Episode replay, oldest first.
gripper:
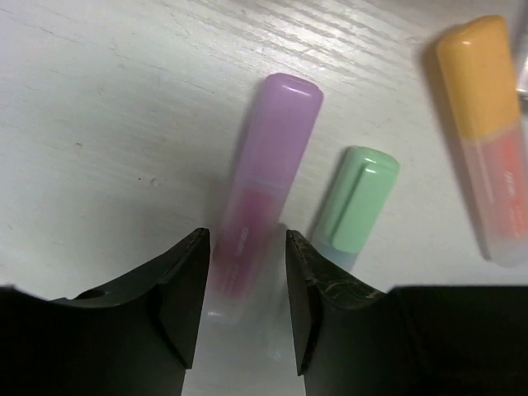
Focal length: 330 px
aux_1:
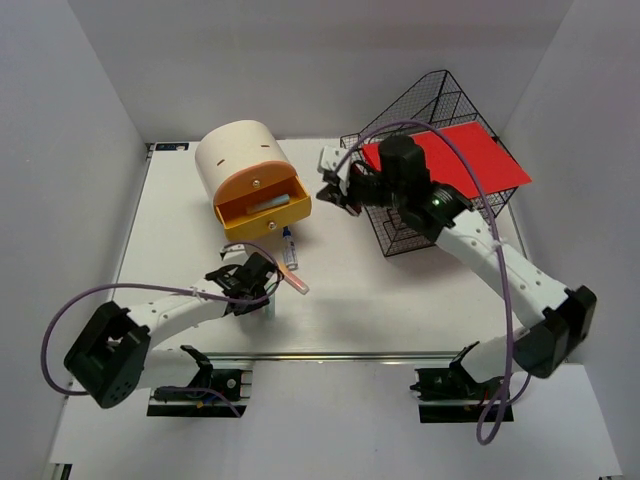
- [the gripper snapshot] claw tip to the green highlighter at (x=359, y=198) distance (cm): 5.3
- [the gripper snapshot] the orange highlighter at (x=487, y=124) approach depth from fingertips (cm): 2.5
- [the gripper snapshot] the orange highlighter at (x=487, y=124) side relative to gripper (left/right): right
